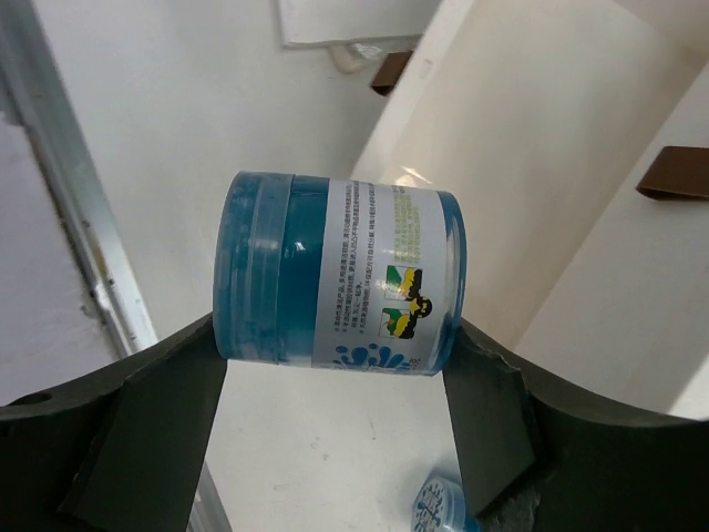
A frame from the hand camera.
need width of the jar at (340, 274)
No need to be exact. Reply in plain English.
The estimated width of the jar at (340, 274) is 0.07 meters.
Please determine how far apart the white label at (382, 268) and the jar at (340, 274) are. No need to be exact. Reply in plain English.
As the crow flies, the white label at (382, 268) to the jar at (340, 274) is 0.01 meters.
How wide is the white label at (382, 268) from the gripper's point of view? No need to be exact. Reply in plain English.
The span of the white label at (382, 268) from edge to edge is 0.03 meters.
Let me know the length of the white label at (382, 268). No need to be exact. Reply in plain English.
Based on the photo, the length of the white label at (382, 268) is estimated at 0.06 meters.
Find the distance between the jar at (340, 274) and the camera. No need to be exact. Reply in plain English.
Looking through the camera, the jar at (340, 274) is about 0.12 meters away.
